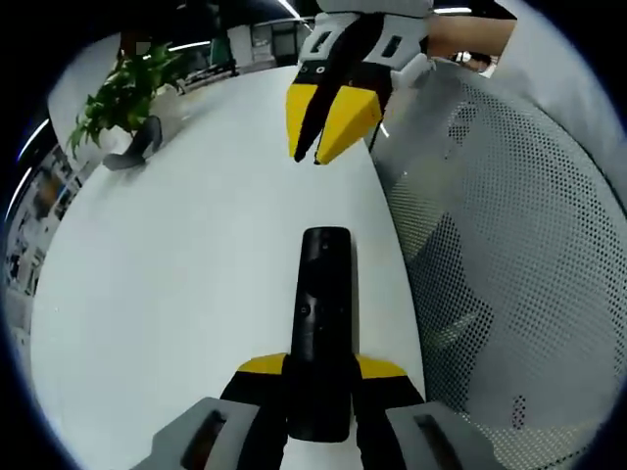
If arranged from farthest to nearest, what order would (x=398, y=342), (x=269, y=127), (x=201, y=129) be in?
1. (x=201, y=129)
2. (x=269, y=127)
3. (x=398, y=342)

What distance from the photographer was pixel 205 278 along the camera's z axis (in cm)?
15.4

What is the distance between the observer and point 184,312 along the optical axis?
0.138m

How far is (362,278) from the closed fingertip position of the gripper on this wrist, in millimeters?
52

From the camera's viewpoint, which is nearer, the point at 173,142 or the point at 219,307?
the point at 219,307

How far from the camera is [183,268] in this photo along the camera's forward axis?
0.160m

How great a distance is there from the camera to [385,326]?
0.133 meters

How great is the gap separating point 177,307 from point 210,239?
0.235 feet

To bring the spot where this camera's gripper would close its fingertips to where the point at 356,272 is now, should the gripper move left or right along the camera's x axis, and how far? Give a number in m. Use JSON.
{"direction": "right", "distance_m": 0.026}

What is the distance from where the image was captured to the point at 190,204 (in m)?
0.205

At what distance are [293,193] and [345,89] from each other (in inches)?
5.10

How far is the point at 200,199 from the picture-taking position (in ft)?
0.681

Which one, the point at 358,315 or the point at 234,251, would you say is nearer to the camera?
the point at 358,315

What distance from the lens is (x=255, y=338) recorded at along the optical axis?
0.130 meters

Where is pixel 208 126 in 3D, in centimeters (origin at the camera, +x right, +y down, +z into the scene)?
(-25.9, -27.9, 34.3)

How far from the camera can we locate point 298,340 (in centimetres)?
11.3

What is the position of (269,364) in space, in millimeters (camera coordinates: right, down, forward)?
(-26, 53, 86)

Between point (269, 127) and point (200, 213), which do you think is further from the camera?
point (269, 127)

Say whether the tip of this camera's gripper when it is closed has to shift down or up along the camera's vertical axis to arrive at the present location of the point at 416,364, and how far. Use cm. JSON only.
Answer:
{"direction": "down", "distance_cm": 2.6}

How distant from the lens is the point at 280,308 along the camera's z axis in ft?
0.465

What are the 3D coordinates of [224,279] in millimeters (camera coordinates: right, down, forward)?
(-81, 22, 154)

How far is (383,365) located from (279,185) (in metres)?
0.193

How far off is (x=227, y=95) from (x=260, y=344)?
79.7 cm

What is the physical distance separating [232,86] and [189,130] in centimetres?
52.8

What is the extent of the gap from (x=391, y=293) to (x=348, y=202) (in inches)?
3.79

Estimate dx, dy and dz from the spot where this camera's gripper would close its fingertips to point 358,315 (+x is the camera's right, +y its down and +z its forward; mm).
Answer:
(26, -7, 14)

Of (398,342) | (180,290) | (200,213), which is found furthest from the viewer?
(200,213)
